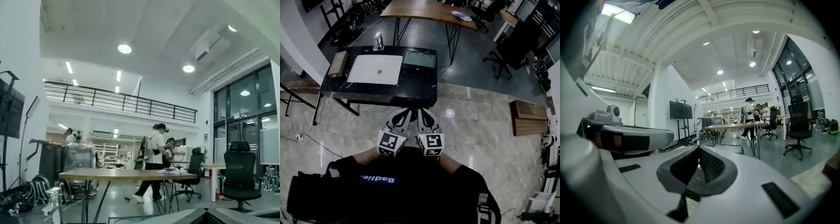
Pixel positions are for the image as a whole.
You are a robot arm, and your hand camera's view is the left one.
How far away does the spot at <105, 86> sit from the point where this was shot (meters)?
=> 8.49m
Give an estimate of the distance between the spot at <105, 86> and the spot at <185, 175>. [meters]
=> 8.02m
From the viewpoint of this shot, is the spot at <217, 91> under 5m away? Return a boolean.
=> false
